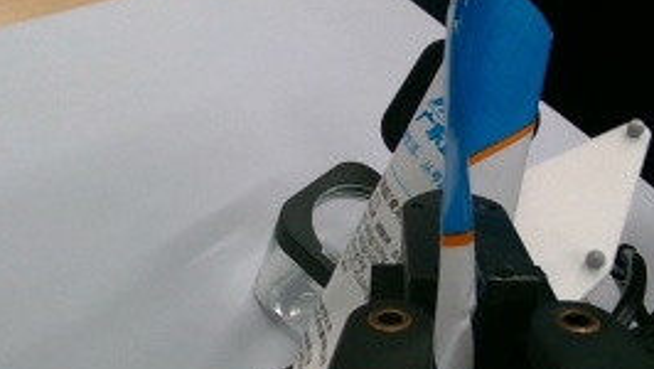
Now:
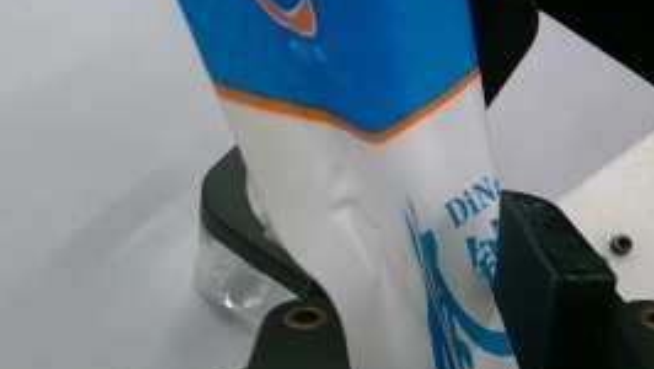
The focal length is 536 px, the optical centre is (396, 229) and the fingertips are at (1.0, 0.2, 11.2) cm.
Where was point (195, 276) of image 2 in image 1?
[254, 288]
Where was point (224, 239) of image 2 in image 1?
[292, 253]
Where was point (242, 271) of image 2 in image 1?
[293, 285]
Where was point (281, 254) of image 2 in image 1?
[332, 267]
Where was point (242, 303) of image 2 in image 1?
[288, 312]
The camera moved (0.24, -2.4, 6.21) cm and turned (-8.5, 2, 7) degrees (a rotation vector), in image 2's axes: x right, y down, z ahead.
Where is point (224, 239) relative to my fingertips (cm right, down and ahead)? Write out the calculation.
Same point in image 1: (292, 253)
Lens distortion: small
Corrected for the turn = (292, 253) rotated by (8.5, -2, -7) degrees = (271, 187)
Disparity in y = 187 - 239 = -52 px
Pixels from centre = 187 - 229 = -42 px
Depth = (focal length × move down - pixels from centre × move ahead) / disparity = (536 × (-2.4) - (-42) × 6.21) / (-52) = (-1286.4 - (-260.82)) / (-52) = -1025.58 / (-52) = 19.7 cm
Right of the camera = (x - centre x) × depth / focal length = (224 - 396) × 19.7 / 536 = -6.3 cm
Down from the camera = (y - centre y) × depth / focal length = (239 - 229) × 19.7 / 536 = 0.4 cm
From the fingertips = (right, down, depth) - fingertips = (-6.3, 0.4, 19.7) - (1.0, 0.2, 11.2) = (-7.3, 0.2, 8.5) cm
If I closed now, would that point be between the fingertips? no
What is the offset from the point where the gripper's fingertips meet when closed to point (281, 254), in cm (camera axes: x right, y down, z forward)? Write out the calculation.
Same point in image 1: (332, 267)
Lens distortion: small
Corrected for the turn = (332, 267) rotated by (8.5, -2, -7) degrees = (313, 196)
Disparity in y = 196 - 254 = -58 px
Pixels from centre = 196 - 229 = -33 px
Depth = (focal length × move down - pixels from centre × move ahead) / disparity = (536 × (-2.4) - (-33) × 6.21) / (-58) = (-1286.4 - (-204.93)) / (-58) = -1081.47 / (-58) = 18.6 cm
Right of the camera = (x - centre x) × depth / focal length = (281 - 396) × 18.6 / 536 = -4.0 cm
Down from the camera = (y - centre y) × depth / focal length = (254 - 229) × 18.6 / 536 = 0.9 cm
From the fingertips = (right, down, depth) - fingertips = (-4.0, 0.9, 18.6) - (1.0, 0.2, 11.2) = (-5.0, 0.7, 7.4) cm
If I closed now, would that point be between the fingertips? no
